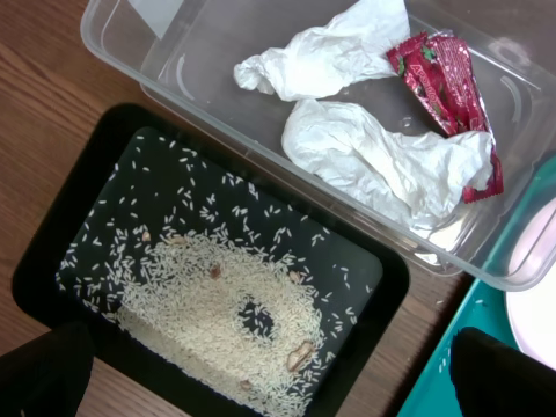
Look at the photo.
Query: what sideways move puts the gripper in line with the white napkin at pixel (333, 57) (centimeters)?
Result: 4.6 cm to the right
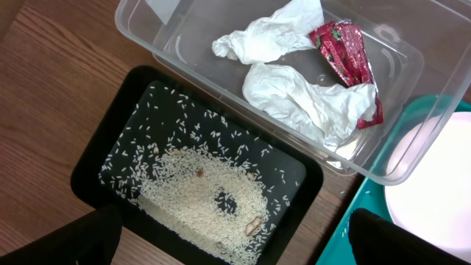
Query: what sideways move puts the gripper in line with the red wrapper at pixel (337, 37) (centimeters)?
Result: 11.9 cm to the right
